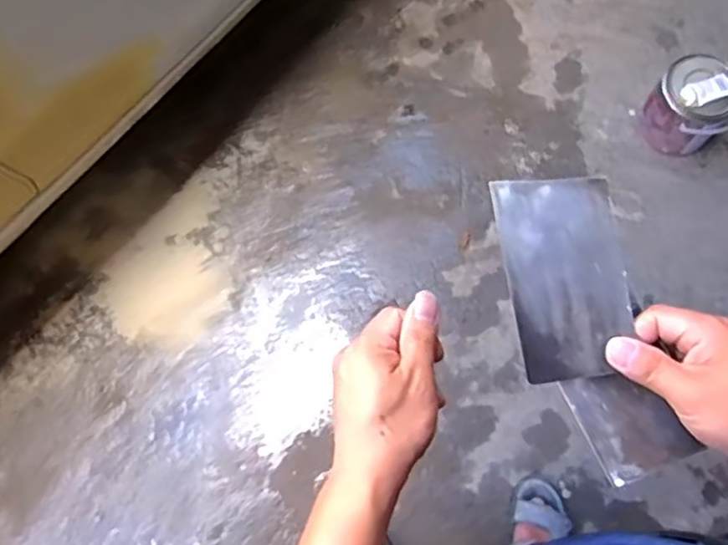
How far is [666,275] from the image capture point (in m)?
1.432

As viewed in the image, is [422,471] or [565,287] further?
[422,471]

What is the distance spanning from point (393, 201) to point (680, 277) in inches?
25.07

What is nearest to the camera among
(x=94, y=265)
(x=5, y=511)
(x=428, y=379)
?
(x=428, y=379)

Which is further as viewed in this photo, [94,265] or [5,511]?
[94,265]

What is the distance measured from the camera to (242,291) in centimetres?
145.7

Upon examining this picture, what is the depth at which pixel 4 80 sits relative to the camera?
988 mm

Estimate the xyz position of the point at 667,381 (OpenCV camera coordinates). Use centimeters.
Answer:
(18.7, 6.7, 41.5)

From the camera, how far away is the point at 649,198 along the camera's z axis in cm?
155.5

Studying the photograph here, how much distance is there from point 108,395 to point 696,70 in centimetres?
142.4

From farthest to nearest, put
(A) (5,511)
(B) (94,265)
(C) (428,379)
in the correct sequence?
(B) (94,265) > (A) (5,511) > (C) (428,379)

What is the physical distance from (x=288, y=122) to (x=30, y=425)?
0.866 metres

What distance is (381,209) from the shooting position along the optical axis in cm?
151.9

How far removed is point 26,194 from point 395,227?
73.9cm

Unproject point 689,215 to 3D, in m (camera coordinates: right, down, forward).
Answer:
(0.713, -0.126, 1.472)

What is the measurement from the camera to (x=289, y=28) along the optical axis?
5.228 feet

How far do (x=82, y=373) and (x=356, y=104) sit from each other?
0.866 metres

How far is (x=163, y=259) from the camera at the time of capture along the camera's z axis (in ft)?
4.891

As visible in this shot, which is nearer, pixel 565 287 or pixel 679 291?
pixel 565 287

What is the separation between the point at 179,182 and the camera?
1.614m

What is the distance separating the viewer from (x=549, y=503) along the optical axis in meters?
1.280

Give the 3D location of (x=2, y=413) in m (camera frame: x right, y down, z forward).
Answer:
(-0.752, 0.294, 1.398)

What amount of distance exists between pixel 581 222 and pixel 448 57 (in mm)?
1279
